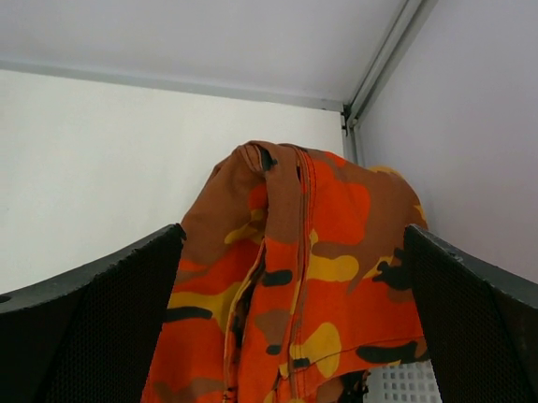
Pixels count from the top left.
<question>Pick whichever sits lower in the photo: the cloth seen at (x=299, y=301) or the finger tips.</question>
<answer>the cloth seen at (x=299, y=301)</answer>
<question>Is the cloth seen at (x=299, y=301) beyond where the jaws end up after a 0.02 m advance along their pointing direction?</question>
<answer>yes</answer>
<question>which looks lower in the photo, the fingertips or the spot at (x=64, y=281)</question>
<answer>the spot at (x=64, y=281)</answer>
